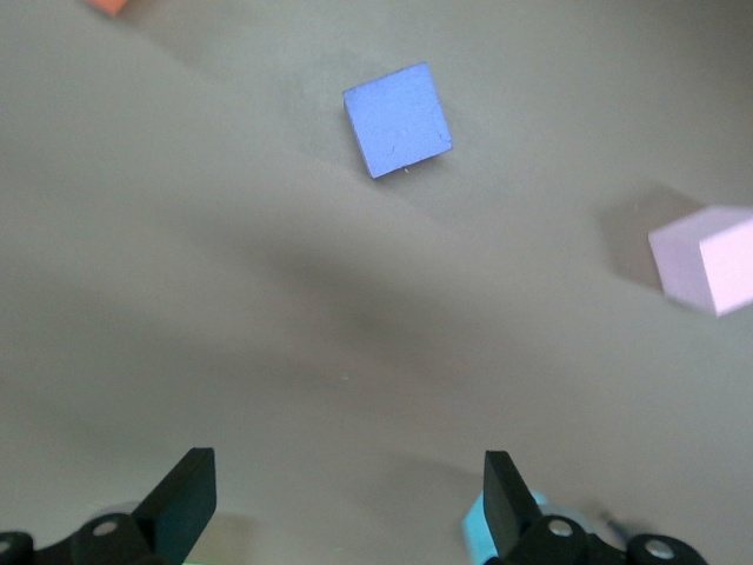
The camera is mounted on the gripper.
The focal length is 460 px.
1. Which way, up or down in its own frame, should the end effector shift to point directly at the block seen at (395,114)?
Up.
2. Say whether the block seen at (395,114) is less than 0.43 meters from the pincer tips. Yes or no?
Yes.
